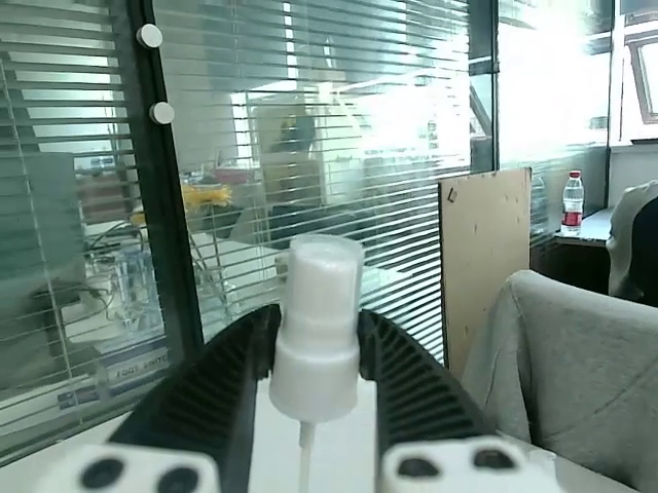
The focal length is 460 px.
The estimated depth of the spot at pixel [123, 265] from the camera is 67.9 centimeters.
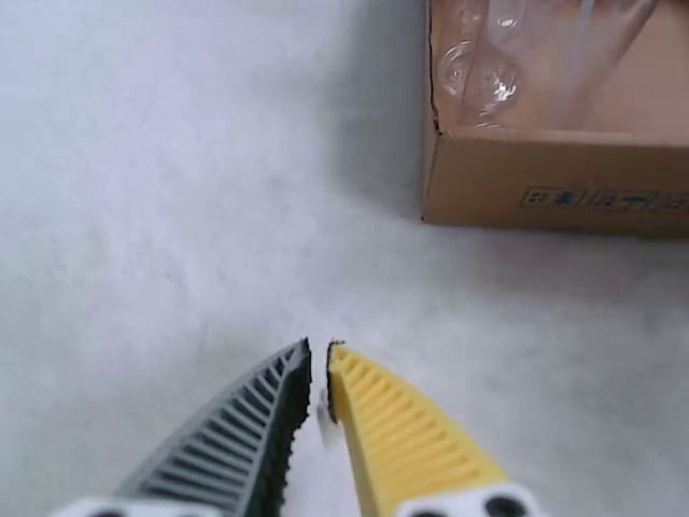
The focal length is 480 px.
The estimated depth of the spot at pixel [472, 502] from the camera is 7.5 centimeters.
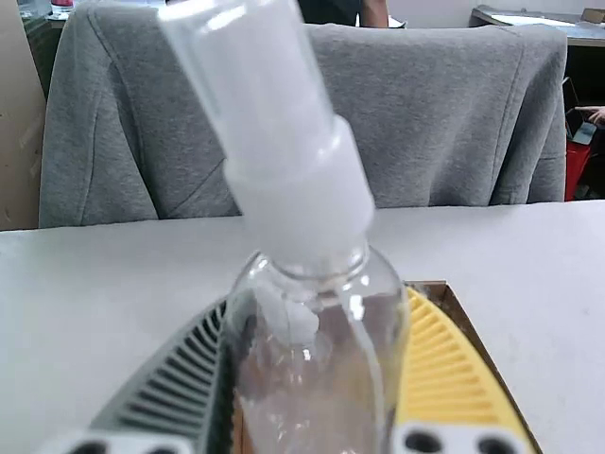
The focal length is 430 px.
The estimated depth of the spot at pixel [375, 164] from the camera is 49.0 centimeters.
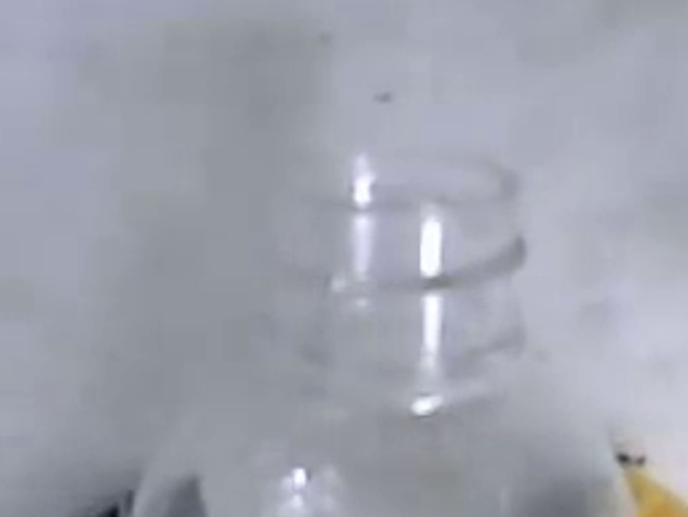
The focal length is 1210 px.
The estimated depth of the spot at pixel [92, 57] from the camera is 11.1 centimeters.
